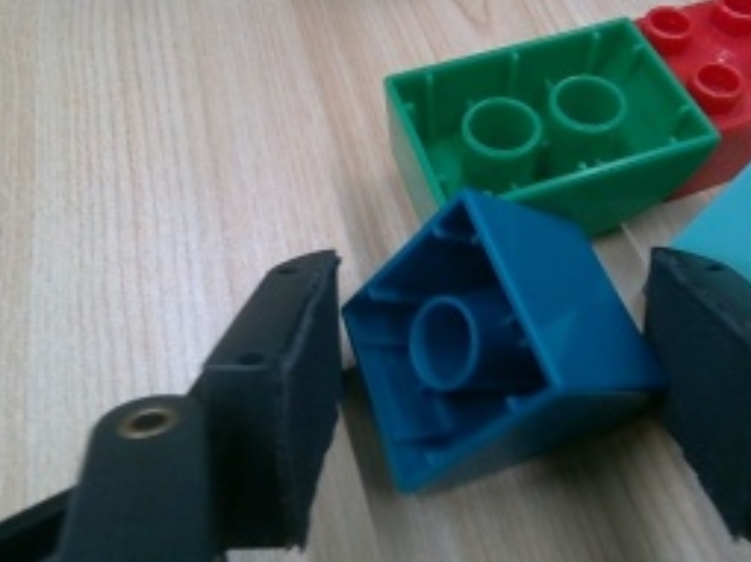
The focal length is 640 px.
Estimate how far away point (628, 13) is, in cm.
15.6
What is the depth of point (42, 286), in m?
0.118
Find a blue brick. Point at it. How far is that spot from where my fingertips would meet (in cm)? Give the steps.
Where the fingertips would meet: at (488, 291), depth ≈ 11.2 cm
Blue brick: at (505, 363), depth ≈ 8.0 cm
Ahead = object depth - fingertip depth = 8.0 - 11.2 = -3.2 cm
Right of the fingertips ≈ 0.0 cm
Down from the fingertips ≈ 0.7 cm
Straight-line distance = sqrt(ahead^2 + right^2 + down^2) = sqrt((-3.2)^2 + 0.0^2 + 0.7^2) = 3.3 cm
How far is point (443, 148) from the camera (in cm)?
11.7
